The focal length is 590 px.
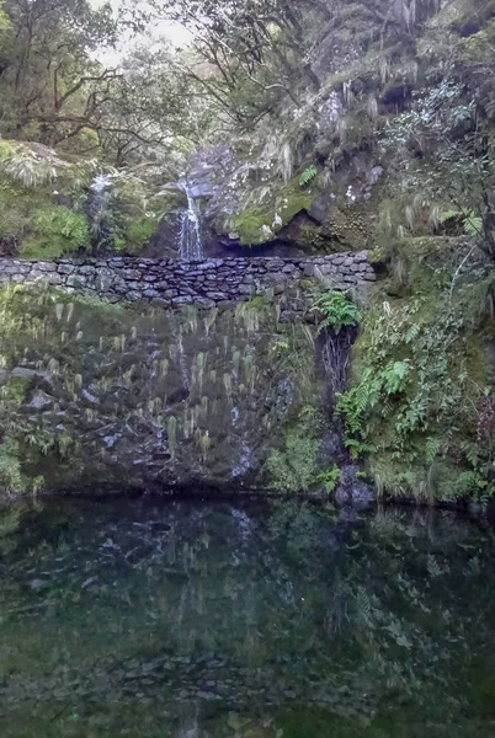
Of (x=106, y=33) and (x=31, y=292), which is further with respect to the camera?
(x=106, y=33)

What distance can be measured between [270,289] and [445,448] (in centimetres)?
430

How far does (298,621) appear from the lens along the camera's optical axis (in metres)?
4.96

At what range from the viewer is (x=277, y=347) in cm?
1069

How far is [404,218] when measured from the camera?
1079cm

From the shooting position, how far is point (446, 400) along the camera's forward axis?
351 inches

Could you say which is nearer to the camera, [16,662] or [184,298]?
[16,662]

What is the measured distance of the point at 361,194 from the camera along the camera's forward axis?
12.0m

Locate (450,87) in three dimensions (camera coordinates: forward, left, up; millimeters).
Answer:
(9016, -3103, 4310)

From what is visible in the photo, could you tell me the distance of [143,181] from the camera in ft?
43.8

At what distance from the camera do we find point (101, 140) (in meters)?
16.3

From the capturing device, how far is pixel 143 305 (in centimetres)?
1095

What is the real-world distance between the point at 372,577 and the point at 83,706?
10.9 feet

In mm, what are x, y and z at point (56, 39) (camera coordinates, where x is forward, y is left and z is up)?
(14633, 4761, 8189)

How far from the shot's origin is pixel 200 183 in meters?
14.5

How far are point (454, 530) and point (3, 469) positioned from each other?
22.9ft

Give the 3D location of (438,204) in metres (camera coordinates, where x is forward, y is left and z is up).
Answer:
(10.54, -3.43, 2.94)

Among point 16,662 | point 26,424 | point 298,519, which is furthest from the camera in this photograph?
point 26,424

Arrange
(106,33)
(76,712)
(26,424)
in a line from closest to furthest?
(76,712) < (26,424) < (106,33)

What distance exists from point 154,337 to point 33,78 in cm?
869

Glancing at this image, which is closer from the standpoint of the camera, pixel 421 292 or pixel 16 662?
pixel 16 662

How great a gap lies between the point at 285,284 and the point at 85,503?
523 centimetres

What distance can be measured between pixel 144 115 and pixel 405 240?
9.12 meters
